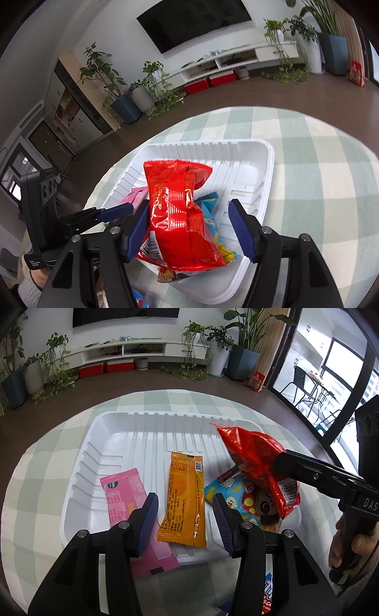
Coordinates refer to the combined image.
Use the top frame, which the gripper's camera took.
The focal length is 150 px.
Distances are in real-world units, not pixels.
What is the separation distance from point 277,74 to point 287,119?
165.8cm

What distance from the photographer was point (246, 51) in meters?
1.306

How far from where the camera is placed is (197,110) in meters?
1.528

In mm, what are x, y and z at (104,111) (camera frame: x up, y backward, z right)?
(1137, -2554, -1827)

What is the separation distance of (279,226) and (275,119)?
0.192 metres

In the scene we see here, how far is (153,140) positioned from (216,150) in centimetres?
22.4

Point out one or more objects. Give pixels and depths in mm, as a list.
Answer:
- red bag (180, 213): 105 mm

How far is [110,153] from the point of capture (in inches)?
81.97

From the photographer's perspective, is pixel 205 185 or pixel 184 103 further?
pixel 184 103

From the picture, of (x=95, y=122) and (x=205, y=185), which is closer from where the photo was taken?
(x=205, y=185)

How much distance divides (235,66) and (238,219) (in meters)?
1.863

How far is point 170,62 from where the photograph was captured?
1.756m

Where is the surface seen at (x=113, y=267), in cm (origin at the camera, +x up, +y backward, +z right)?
(-4.5, -4.5, -3.3)

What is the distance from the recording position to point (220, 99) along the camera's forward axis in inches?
57.08

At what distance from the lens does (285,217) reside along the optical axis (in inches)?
4.94

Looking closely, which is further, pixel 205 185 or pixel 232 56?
pixel 232 56

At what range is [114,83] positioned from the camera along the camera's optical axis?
78.77 inches

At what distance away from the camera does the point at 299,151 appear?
163 millimetres
